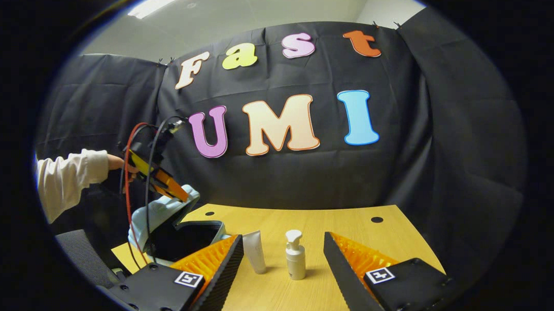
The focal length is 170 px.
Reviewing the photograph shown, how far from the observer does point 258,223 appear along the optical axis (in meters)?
0.697

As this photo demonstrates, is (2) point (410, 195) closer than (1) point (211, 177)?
Yes

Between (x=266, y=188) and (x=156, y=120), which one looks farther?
(x=156, y=120)

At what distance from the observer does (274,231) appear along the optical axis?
2.011 ft

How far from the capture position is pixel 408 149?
24.62 inches

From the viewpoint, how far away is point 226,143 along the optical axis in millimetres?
888

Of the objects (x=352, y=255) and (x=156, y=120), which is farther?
(x=156, y=120)

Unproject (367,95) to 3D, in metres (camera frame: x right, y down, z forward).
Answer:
(0.450, -0.354, 0.687)

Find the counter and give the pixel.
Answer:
(282, 306)

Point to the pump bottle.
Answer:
(295, 257)

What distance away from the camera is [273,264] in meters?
0.397

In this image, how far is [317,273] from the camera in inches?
13.13

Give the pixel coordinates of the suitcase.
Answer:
(179, 229)

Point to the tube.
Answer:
(255, 251)

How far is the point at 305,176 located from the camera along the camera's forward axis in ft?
2.578

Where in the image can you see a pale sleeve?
[68, 180]

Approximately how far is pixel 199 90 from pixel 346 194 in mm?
1171

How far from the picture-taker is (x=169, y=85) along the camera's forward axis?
1066 mm

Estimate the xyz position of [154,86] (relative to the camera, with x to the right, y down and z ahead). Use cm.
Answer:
(-112.2, -74.7, 106.7)

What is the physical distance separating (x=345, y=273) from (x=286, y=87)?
0.917 m

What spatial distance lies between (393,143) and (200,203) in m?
1.229

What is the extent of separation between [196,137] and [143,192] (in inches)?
26.07
